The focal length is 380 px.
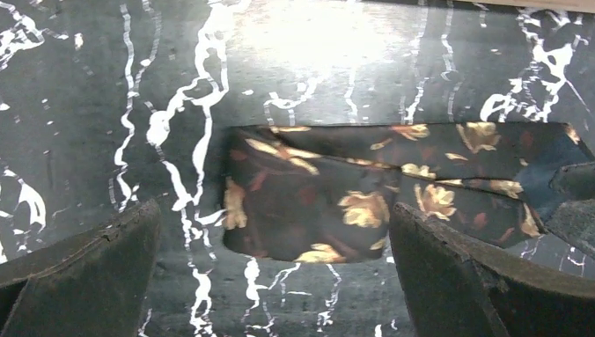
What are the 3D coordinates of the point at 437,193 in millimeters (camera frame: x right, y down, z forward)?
(91, 16, 251)

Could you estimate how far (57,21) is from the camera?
19.9cm

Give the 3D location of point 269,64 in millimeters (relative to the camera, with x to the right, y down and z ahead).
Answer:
(-17, -62, 225)

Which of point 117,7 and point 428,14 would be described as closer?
point 117,7

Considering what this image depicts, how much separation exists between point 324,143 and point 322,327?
0.444 ft

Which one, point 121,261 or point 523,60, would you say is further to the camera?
point 523,60

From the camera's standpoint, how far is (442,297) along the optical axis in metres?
0.104

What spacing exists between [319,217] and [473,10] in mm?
164

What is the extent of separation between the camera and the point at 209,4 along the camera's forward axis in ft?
0.692

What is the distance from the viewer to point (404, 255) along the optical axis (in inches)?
5.29

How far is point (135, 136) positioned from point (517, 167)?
25.0cm

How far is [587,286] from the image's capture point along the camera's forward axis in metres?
0.071

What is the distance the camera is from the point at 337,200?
199 millimetres

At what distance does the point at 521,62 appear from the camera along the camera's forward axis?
0.253 meters

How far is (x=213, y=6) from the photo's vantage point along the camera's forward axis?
0.694ft

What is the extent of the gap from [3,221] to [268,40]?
0.192 m

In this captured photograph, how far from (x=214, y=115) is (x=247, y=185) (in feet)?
0.188

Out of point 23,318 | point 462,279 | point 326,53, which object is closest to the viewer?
point 23,318

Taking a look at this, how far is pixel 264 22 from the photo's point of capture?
21.9 cm

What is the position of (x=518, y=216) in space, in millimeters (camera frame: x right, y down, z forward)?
(149, 32, 263)

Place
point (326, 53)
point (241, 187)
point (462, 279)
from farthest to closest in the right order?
point (326, 53)
point (241, 187)
point (462, 279)

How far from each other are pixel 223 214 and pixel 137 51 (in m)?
0.109

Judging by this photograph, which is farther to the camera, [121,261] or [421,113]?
[421,113]
